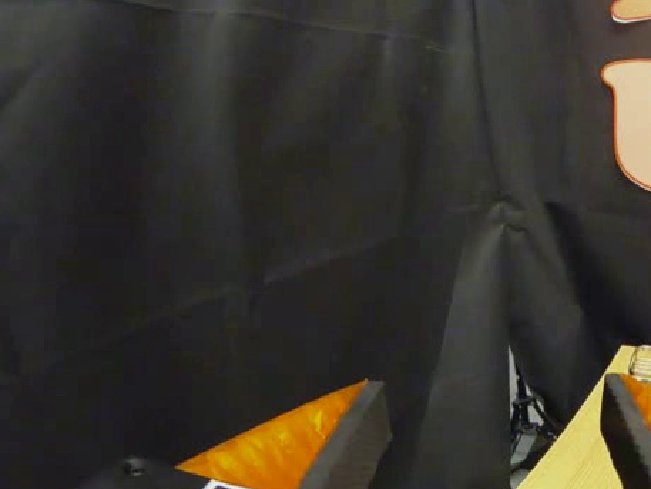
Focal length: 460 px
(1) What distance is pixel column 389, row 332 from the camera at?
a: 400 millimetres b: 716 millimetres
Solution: b
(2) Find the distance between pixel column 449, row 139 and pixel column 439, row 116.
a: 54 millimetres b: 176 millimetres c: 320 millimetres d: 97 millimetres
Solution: a
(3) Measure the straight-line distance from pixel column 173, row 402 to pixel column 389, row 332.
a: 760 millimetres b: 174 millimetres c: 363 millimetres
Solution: c
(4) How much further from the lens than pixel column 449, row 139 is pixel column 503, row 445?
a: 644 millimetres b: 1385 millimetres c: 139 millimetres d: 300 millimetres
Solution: c
